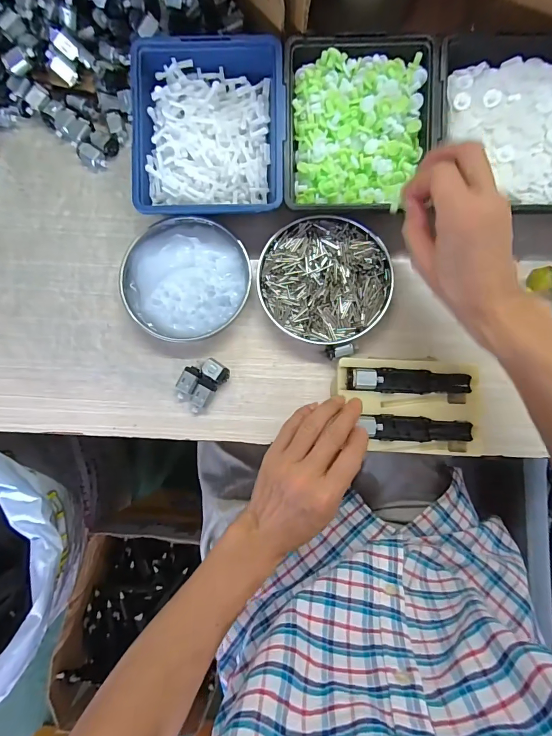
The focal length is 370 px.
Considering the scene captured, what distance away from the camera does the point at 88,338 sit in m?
0.40

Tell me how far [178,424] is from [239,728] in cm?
23.9

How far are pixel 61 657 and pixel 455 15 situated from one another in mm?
1071

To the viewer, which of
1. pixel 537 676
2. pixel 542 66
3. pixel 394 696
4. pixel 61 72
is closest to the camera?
pixel 537 676

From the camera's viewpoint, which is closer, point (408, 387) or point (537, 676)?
point (537, 676)

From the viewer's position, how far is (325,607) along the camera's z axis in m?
0.34

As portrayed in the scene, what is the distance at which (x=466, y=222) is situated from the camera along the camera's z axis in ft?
0.88

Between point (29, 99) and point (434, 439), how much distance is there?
0.56 metres

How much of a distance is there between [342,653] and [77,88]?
62.4cm

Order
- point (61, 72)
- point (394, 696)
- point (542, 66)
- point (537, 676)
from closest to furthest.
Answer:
1. point (537, 676)
2. point (394, 696)
3. point (542, 66)
4. point (61, 72)

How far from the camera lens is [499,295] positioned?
27.6 cm

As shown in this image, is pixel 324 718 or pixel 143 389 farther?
pixel 143 389

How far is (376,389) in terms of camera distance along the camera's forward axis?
14.37 inches

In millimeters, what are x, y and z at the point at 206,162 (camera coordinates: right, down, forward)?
(-68, -201, 365)

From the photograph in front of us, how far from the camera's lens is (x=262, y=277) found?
38.2 cm

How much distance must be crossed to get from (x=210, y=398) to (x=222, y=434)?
42mm

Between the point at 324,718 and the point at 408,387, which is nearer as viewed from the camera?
the point at 324,718

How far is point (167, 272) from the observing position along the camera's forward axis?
38.1 centimetres

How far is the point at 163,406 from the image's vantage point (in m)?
0.39

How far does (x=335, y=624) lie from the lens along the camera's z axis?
1.080 ft

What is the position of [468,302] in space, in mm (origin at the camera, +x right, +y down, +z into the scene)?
(146, -50, 283)

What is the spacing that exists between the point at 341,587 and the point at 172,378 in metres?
0.26

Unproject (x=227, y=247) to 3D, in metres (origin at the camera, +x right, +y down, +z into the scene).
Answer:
(-0.051, -0.126, 0.391)
